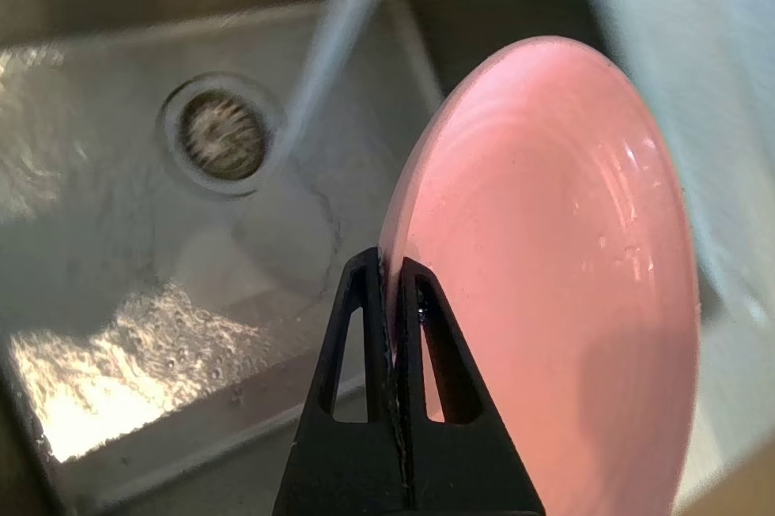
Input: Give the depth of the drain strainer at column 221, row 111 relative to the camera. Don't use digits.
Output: Forty-nine centimetres
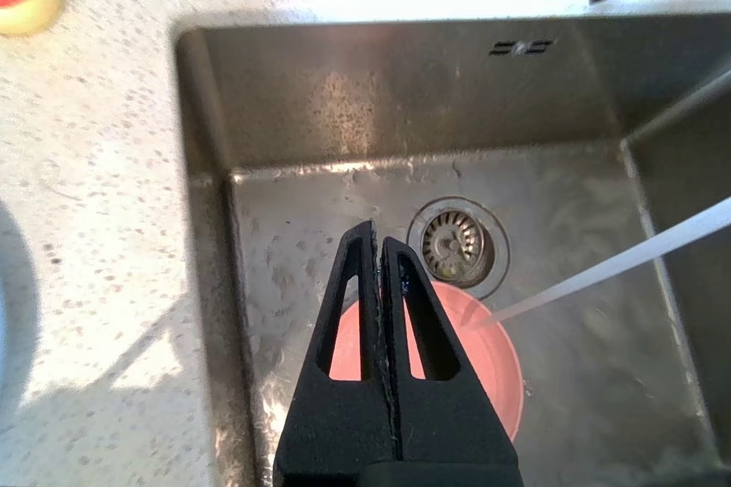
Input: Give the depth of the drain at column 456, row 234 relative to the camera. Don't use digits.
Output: Fifty-one centimetres
